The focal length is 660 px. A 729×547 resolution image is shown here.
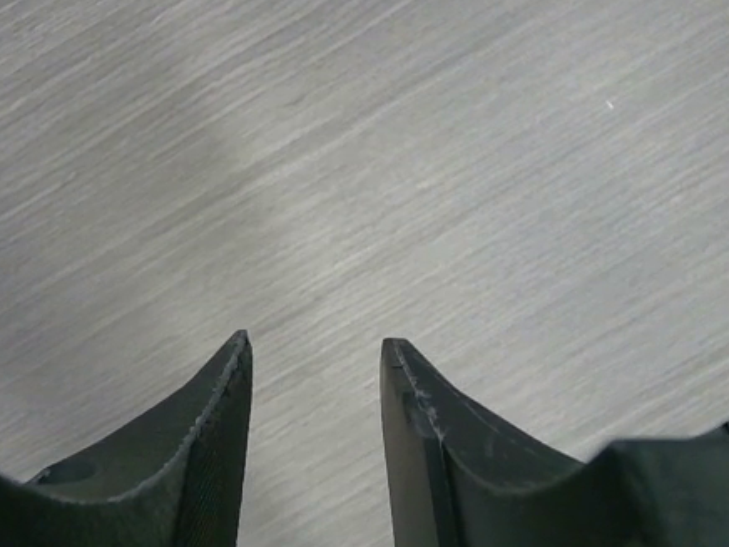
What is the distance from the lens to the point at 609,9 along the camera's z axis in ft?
0.999

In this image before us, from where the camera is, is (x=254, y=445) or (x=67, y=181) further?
(x=254, y=445)

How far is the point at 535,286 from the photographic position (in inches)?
12.73

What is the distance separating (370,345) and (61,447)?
160mm

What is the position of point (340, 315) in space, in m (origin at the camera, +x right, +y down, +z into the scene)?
(-0.012, 0.020, 0.317)

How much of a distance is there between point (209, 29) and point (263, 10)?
0.083 ft

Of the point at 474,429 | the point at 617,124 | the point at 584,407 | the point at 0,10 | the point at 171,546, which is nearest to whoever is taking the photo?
the point at 171,546

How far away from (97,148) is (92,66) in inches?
1.43

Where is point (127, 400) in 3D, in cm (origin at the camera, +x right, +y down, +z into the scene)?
(-11.5, 6.2, 31.4)

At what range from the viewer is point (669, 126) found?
31.6 cm

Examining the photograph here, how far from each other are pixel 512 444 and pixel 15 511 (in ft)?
0.207

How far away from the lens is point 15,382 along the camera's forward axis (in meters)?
0.308

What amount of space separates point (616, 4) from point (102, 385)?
0.301m

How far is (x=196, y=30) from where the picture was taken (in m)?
0.289

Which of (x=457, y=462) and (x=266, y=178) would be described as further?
(x=266, y=178)

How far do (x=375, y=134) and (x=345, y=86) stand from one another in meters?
0.026

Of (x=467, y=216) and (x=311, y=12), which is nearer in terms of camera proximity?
(x=311, y=12)

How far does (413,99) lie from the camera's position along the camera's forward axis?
0.995ft

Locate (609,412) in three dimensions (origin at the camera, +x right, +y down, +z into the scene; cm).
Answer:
(12.4, 7.0, 33.8)

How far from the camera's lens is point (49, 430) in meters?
0.313

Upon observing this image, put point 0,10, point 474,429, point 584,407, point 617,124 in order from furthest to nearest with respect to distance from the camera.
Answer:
point 584,407 → point 617,124 → point 0,10 → point 474,429

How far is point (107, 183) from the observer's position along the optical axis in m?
0.296

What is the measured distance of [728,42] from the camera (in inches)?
12.29
